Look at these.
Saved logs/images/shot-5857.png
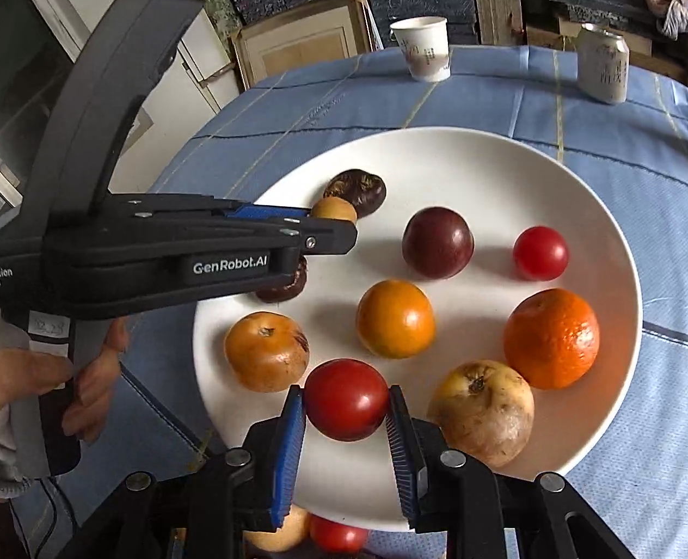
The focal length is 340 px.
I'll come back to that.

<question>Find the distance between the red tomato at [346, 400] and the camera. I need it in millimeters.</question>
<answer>108</answer>
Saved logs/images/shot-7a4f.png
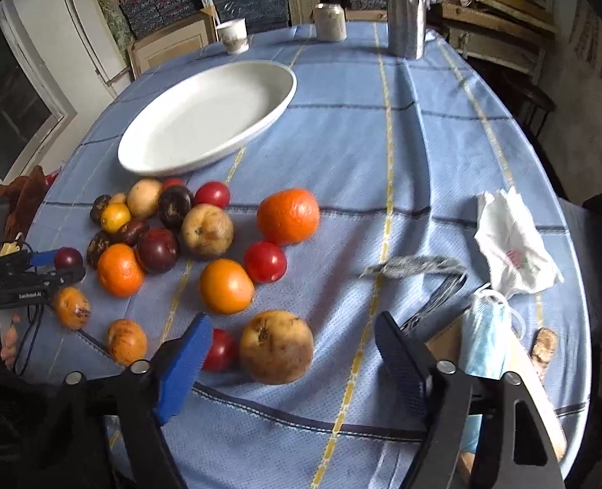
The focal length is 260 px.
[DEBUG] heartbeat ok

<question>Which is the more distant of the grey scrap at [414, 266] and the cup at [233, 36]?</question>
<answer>cup</answer>
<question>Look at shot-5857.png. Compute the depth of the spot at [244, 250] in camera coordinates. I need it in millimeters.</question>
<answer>98</answer>
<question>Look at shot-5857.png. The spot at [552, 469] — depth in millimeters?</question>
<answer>92</answer>
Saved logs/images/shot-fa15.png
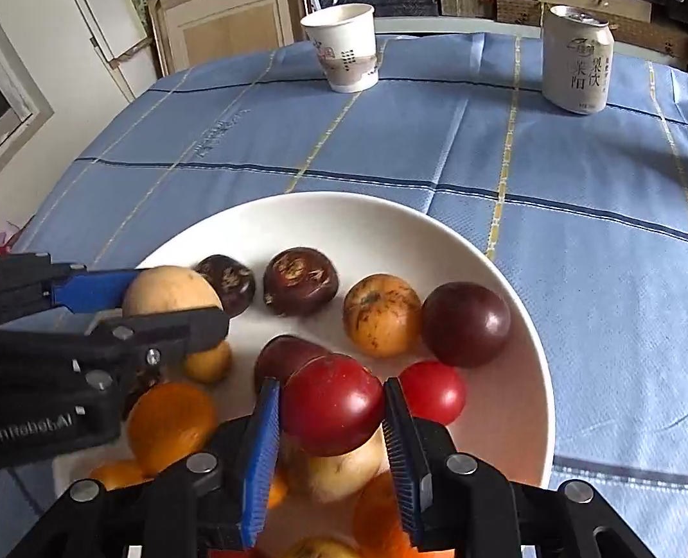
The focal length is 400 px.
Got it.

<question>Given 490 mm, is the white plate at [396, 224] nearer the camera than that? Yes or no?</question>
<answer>Yes.</answer>
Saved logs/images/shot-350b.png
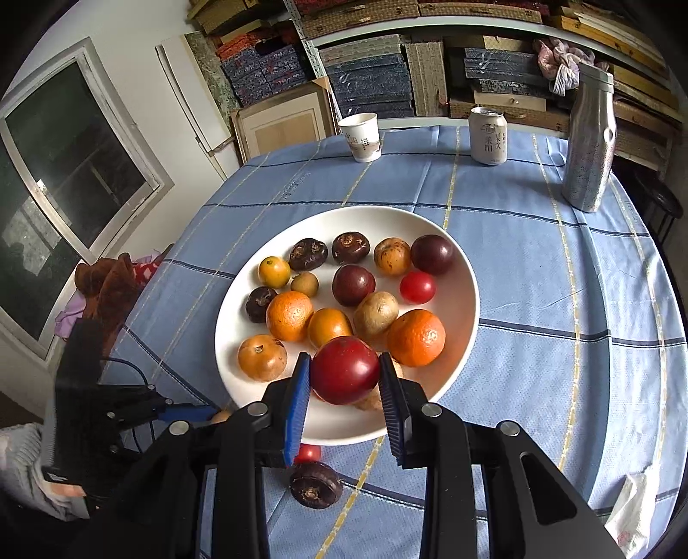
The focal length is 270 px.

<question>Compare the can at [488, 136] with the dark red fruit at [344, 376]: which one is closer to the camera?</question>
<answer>dark red fruit</answer>
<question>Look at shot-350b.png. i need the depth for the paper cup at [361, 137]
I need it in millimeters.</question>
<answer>405</answer>
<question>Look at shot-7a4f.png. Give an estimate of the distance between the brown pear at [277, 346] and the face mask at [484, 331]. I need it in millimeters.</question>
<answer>118</answer>
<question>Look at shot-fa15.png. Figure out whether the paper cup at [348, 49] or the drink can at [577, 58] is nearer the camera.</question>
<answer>drink can</answer>
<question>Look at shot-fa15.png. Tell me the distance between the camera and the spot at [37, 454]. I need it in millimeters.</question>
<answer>68</answer>
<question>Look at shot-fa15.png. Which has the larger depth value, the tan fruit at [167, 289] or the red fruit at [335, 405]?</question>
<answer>tan fruit</answer>
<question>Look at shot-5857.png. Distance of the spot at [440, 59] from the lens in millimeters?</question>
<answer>346</answer>
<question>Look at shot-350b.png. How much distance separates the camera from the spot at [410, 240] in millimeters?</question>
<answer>272</answer>
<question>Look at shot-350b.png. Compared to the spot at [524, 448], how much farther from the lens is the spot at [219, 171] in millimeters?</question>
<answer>1284</answer>
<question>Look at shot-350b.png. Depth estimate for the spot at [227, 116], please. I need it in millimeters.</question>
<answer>1232</answer>
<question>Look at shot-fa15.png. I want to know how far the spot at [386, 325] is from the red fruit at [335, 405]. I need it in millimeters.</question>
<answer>70</answer>
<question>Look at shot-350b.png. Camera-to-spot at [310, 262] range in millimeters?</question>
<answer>288</answer>
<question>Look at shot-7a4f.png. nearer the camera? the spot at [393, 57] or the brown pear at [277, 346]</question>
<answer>brown pear at [277, 346]</answer>
